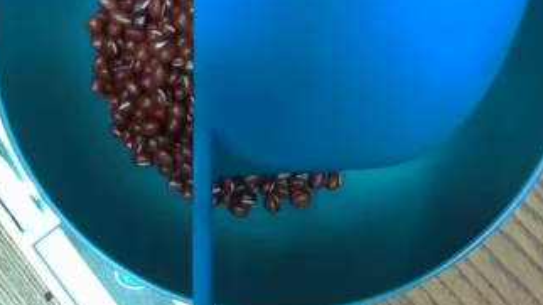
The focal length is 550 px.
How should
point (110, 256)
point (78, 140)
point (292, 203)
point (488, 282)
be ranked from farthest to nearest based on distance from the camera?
point (488, 282), point (292, 203), point (78, 140), point (110, 256)

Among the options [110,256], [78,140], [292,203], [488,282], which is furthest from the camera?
[488,282]

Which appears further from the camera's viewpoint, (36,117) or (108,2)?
(108,2)

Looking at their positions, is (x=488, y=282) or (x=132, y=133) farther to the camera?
(x=488, y=282)

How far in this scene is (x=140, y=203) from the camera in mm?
195

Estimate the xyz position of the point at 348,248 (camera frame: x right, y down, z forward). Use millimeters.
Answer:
(26, 33, 189)

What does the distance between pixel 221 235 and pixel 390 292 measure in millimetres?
72

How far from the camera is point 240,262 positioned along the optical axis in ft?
0.607

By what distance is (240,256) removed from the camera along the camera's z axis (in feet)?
0.617

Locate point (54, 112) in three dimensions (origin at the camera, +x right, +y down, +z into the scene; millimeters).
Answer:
(-72, -13, 176)

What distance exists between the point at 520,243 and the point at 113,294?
187mm

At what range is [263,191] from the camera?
0.700 feet

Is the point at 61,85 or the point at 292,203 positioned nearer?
the point at 61,85

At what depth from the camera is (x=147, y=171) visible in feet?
0.677

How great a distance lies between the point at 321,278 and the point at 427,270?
0.111ft

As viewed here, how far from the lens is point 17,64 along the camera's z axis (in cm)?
16.3

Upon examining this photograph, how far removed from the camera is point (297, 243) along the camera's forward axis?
19.9 centimetres

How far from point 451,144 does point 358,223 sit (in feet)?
0.138

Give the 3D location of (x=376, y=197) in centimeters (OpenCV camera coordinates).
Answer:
(3.9, 1.7, 20.8)

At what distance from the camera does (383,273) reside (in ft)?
0.545

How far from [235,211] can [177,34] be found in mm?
69

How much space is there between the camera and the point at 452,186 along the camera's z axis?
18.5cm

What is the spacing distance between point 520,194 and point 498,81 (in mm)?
43
